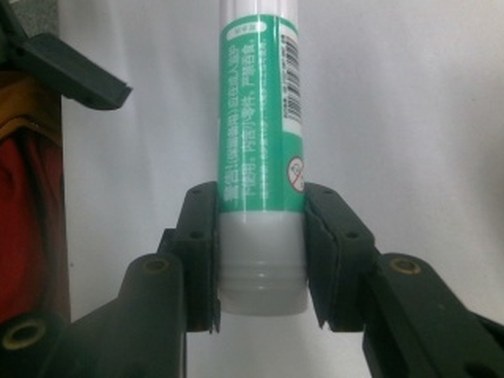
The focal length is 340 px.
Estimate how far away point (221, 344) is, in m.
0.165
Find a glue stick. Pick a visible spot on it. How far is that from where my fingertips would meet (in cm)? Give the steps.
Where the fingertips would meet: pixel (254, 208), depth ~ 11.2 cm
Glue stick: pixel (259, 177), depth ~ 7.6 cm
Forward = object depth - fingertip depth = 7.6 - 11.2 = -3.6 cm
Right of the fingertips ~ -0.2 cm
Down from the fingertips ~ -0.9 cm
Distance = sqrt(forward**2 + right**2 + down**2) = sqrt((-3.6)**2 + (-0.2)**2 + (-0.9)**2) = 3.7 cm
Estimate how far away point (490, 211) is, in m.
0.156
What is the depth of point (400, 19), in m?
0.184
